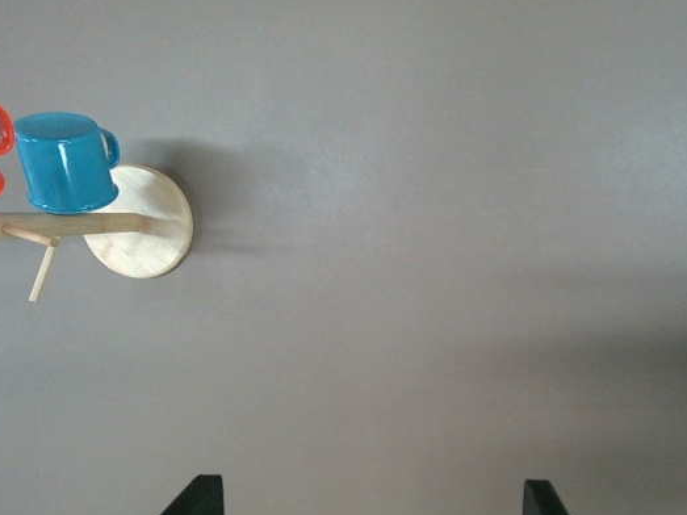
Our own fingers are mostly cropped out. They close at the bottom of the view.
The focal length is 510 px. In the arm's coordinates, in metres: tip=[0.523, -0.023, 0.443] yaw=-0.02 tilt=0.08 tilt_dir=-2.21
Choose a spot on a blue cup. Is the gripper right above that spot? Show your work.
Blue cup: at (65, 159)
Spot straight below the gripper: (414, 311)
Offset right in the image ~ -0.297 m
Offset up in the image ~ 0.161 m
Image right, in the arm's axes = (cos(yaw), sin(yaw)) = (cos(-0.02), sin(-0.02)) = (1.000, -0.020)
Image up, in the arm's axes = (-sin(yaw), cos(yaw)) = (0.020, 1.000)
Move = offset right * image right + offset up * image up = -0.297 * (1.000, -0.020) + 0.161 * (0.020, 1.000) = (-0.294, 0.167) m
Target = tip + move = (0.523, -0.023) + (-0.294, 0.167) = (0.229, 0.144) m
Length of the move = sqrt((-0.294)**2 + 0.167**2) = 0.338 m
Lined up (within 0.02 m)? 0.338 >= 0.02, so no
